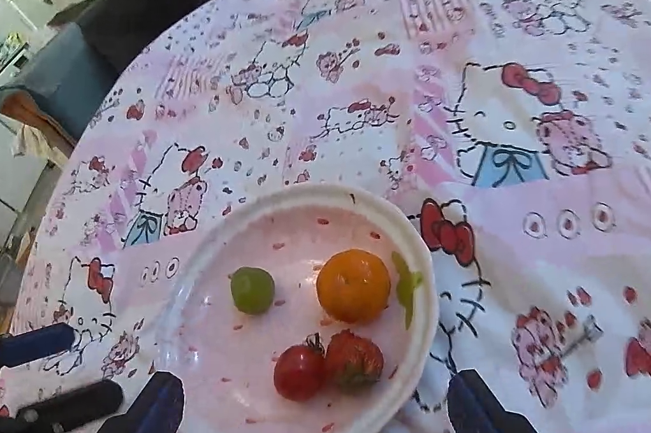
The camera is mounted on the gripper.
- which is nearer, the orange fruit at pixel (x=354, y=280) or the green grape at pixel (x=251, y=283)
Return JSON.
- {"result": "orange fruit"}
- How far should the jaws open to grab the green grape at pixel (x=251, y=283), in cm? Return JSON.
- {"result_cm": 3.0}
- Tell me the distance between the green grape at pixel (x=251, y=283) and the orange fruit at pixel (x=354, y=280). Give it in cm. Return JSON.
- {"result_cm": 7.7}
